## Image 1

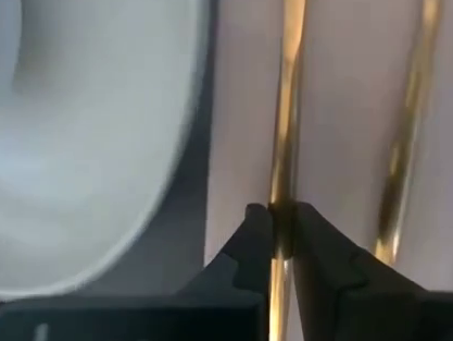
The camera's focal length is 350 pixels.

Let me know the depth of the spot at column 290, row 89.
105 mm
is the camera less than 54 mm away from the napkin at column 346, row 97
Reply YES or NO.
NO
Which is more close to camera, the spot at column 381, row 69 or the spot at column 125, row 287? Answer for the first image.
the spot at column 381, row 69
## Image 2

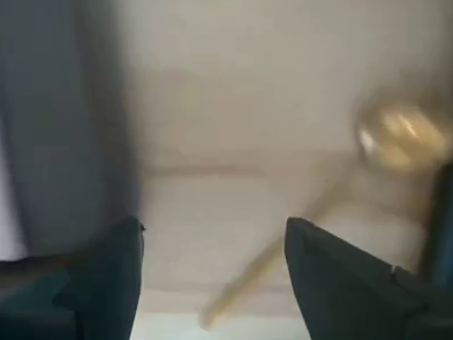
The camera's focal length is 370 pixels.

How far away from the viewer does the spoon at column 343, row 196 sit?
249 mm
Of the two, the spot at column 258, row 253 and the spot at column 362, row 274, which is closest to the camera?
the spot at column 362, row 274
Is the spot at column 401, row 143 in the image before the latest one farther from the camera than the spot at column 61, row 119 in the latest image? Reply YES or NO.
NO
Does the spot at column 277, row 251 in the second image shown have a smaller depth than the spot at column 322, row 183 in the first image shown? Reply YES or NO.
NO
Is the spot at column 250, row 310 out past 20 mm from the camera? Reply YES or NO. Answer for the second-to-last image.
YES
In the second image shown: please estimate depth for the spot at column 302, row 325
276 mm
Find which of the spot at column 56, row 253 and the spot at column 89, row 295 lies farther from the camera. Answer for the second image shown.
the spot at column 56, row 253
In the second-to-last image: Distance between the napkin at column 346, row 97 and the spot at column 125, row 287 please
121 mm
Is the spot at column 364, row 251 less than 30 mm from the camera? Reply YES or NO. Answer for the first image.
NO
